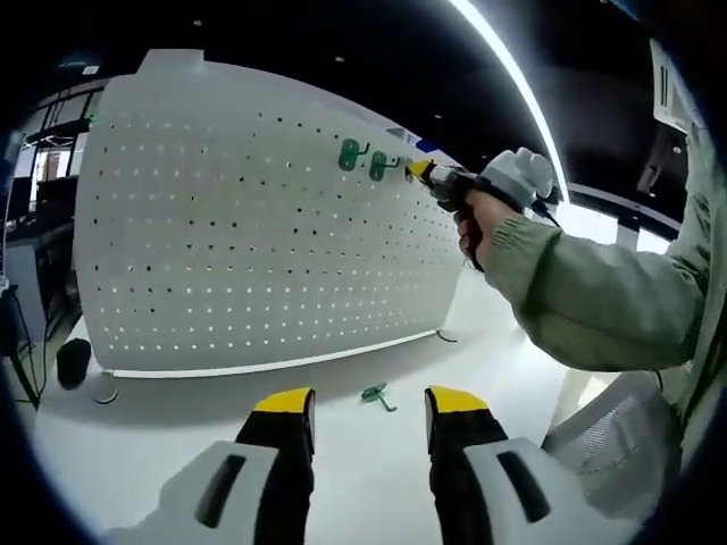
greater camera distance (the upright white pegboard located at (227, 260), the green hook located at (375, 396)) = The green hook
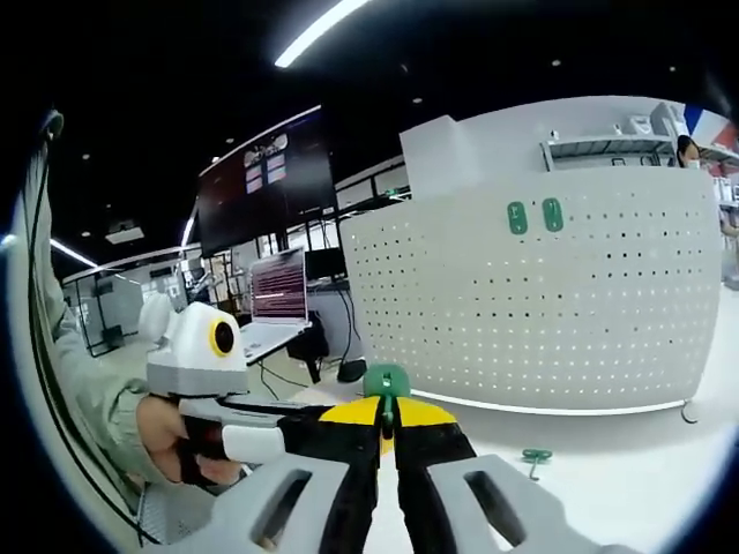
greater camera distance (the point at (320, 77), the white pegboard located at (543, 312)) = The point at (320, 77)
